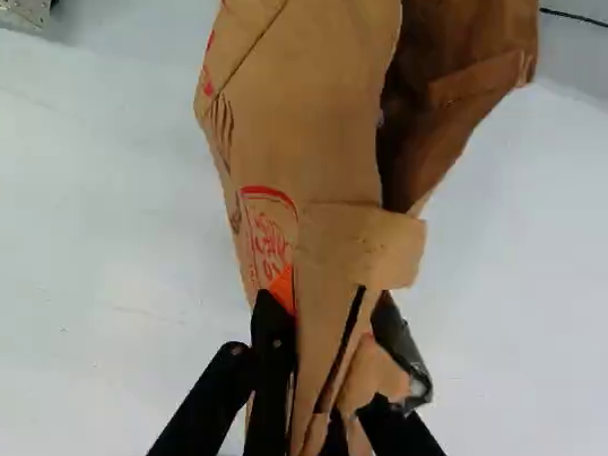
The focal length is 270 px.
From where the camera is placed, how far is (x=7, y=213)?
0.48 metres

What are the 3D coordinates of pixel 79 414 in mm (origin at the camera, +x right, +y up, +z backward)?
(-489, -408, -541)

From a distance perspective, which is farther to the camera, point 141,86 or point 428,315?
point 428,315

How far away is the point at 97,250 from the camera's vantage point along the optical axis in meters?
0.50

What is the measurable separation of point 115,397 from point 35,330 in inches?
8.49

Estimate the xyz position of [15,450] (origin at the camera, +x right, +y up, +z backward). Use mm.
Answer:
(-672, -519, -548)

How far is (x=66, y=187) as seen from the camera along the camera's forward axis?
0.48 m

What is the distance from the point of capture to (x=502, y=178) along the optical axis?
504mm

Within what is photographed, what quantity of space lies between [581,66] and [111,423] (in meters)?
1.16

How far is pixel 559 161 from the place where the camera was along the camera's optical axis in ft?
1.65

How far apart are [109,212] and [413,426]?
0.57 meters

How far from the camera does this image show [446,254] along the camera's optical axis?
0.52m

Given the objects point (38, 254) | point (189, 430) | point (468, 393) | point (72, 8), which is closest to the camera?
point (189, 430)

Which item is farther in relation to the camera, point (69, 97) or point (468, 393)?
point (468, 393)

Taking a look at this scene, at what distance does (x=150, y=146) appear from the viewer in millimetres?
475

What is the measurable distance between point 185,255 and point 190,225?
6.0 centimetres

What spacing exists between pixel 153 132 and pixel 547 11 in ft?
2.35

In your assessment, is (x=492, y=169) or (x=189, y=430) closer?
(x=189, y=430)

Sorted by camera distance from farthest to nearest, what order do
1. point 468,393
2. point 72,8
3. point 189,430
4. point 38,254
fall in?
point 468,393 > point 38,254 > point 72,8 > point 189,430

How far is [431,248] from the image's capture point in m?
0.52

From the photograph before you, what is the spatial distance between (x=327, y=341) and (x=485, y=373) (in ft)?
2.10

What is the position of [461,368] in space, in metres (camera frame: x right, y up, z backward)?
(0.326, -0.292, -0.552)

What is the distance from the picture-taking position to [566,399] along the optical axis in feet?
1.86
